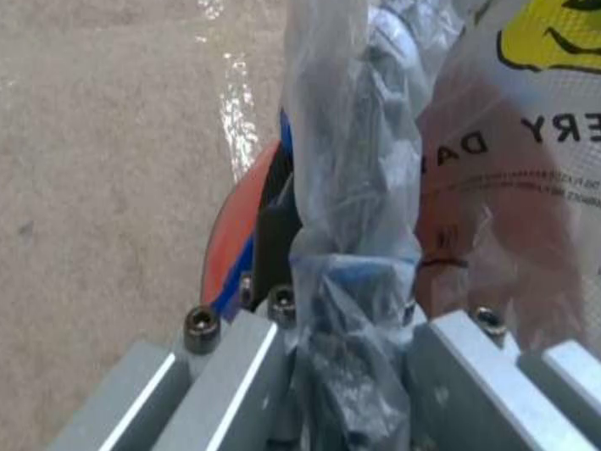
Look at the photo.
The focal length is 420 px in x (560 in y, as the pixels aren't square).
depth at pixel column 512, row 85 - 0.186 m.
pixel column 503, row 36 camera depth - 0.171 m.
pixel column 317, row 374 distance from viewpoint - 0.092 m.
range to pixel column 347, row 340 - 0.091 m.
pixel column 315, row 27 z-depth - 0.097 m.
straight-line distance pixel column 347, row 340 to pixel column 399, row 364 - 0.013 m.
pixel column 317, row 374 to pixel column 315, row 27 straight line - 0.060 m.
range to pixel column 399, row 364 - 0.095 m.
